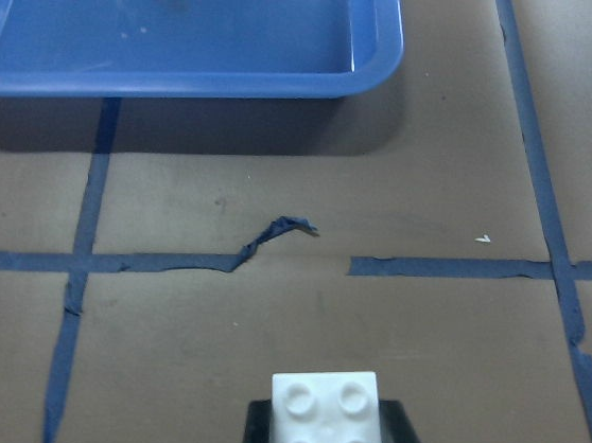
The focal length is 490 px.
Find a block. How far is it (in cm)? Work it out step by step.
Position in the image: (325, 439)
Endpoints: (271, 431), (379, 429)
Apparent size = sqrt((379 - 271)**2 + (431 - 429)**2) = 108 px
True size ~ 3.1 cm
Distance from the camera = focal length * true size / apparent size = 490 * 3.1 / 108 = 14.1 cm
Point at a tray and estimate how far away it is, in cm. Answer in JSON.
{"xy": [115, 48], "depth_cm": 30.2}
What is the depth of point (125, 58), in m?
0.298
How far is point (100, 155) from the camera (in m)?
0.271
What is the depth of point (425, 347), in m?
0.229
